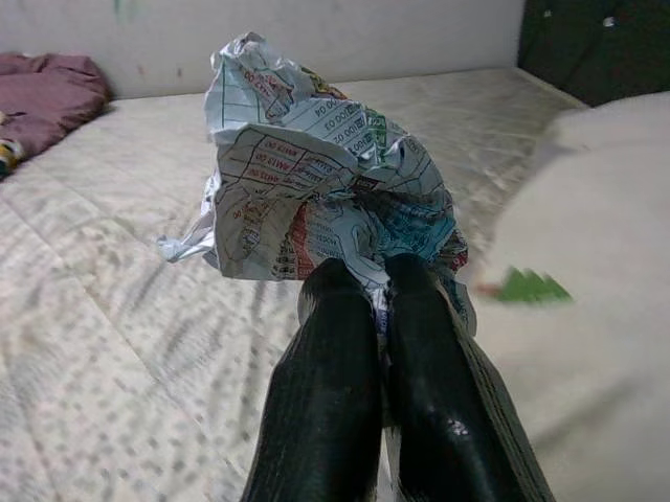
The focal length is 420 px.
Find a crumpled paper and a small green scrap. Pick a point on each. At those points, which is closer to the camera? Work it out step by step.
Crumpled paper: at (319, 195), depth ~ 10.4 cm
Small green scrap: at (526, 283), depth ~ 26.4 cm
Compare the depths: 10.4 < 26.4
Closer to the camera: crumpled paper
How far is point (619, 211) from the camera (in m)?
0.283
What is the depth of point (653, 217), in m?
0.267
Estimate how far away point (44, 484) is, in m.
0.311
